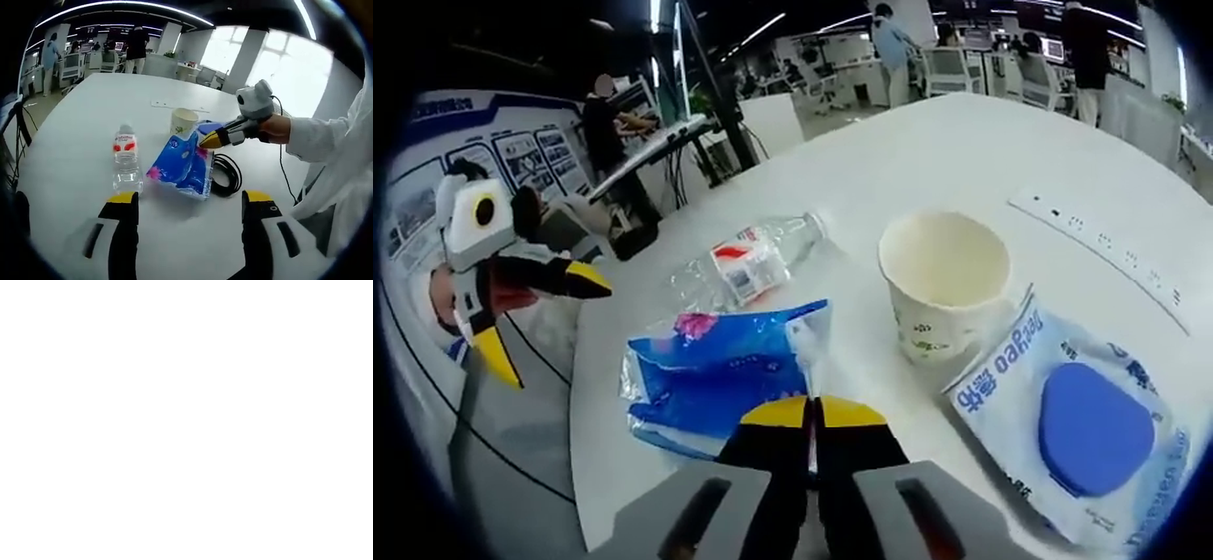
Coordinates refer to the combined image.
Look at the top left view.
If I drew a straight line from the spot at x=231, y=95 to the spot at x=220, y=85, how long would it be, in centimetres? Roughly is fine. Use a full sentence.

As the crow flies, the spot at x=231, y=95 to the spot at x=220, y=85 is 207 cm.

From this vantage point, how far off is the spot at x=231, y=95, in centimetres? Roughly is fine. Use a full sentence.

Looking through the camera, the spot at x=231, y=95 is about 125 cm away.

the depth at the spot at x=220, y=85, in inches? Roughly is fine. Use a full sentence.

In this image, the depth of the spot at x=220, y=85 is roughly 120 in.

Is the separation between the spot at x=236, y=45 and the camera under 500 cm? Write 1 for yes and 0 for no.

1

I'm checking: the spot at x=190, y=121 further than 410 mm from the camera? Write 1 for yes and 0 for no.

0

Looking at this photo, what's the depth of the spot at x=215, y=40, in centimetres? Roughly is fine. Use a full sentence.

The range from the camera to the spot at x=215, y=40 is 328 cm.

